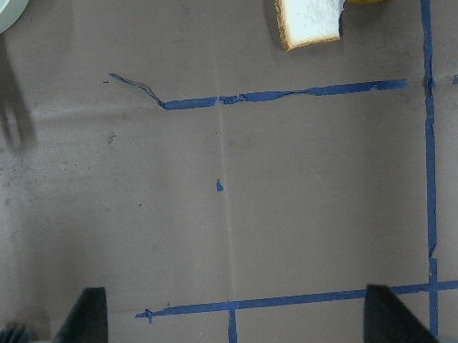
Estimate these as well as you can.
The distance from the gripper fingertips to the bread at [308, 7] is what (m)? No need to be exact. Number only.

0.36

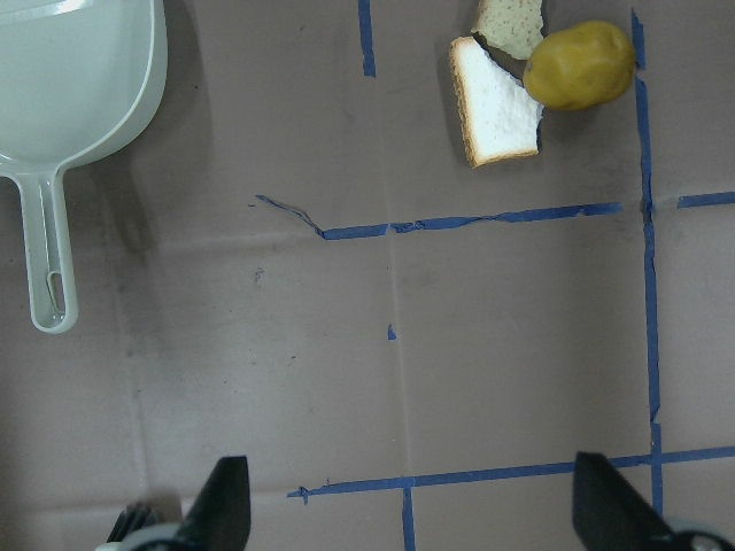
The distance from the gripper fingertips to the bread at [498, 114] is what (m)? No need to be exact. Number only.

0.37

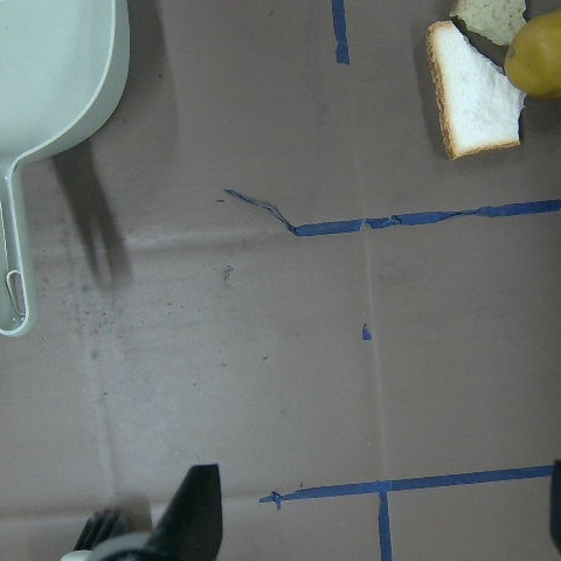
The distance from the gripper fingertips to the bread at [479, 105] is what (m)? No need to be exact. Number only.

0.36

